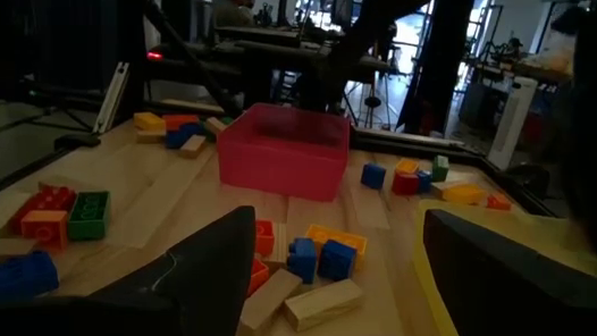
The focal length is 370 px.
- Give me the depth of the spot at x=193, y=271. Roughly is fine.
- 7 cm.
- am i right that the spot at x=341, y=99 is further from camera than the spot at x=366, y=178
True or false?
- True.
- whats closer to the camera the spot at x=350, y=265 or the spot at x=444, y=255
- The spot at x=444, y=255.
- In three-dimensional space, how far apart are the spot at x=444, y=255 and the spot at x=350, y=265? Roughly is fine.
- 27 cm.
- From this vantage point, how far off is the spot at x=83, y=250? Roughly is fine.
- 36 cm.
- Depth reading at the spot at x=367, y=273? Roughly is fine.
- 39 cm.
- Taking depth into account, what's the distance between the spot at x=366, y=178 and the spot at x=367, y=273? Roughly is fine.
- 23 cm.
